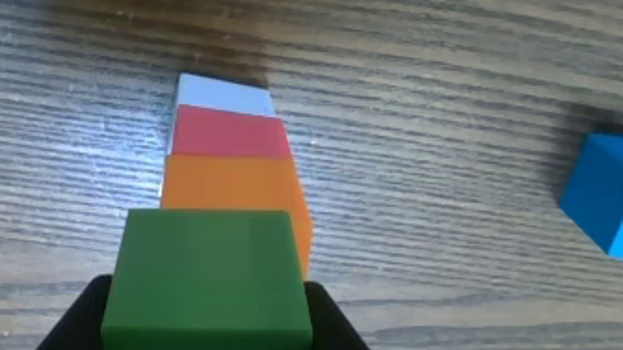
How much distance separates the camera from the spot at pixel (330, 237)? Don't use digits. one hundred ninety-nine millimetres
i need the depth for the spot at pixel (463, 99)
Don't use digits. one hundred eighty-four millimetres
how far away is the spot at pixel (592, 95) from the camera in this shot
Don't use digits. one hundred ninety millimetres
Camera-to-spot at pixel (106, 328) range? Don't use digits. seventy-three millimetres
